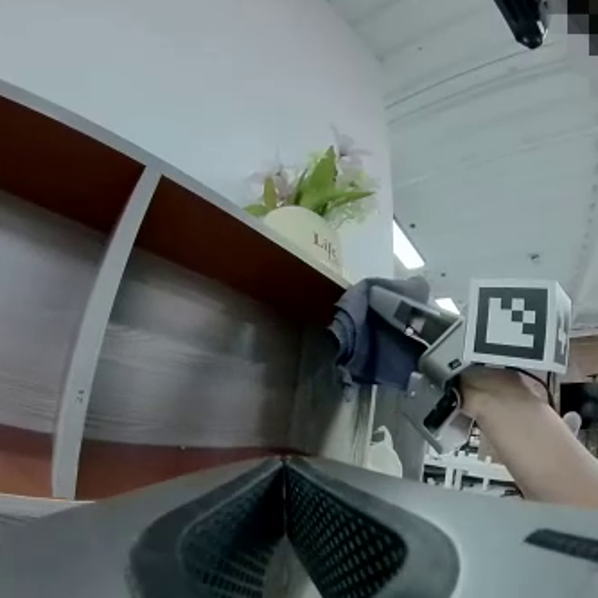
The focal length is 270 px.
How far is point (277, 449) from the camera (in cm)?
36.9
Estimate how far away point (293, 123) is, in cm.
48.5
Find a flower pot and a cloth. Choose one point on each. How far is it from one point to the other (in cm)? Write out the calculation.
Flower pot: pixel (295, 225), depth: about 29.3 cm
Cloth: pixel (374, 354), depth: about 29.3 cm
Offset across the image: about 17.0 cm
Depth offset = 29.3 - 29.3 = 0.0 cm
Distance = sqrt(offset across the image^2 + depth offset^2) = sqrt(17.0^2 + 0.0^2) = 17.0 cm
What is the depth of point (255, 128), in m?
0.408
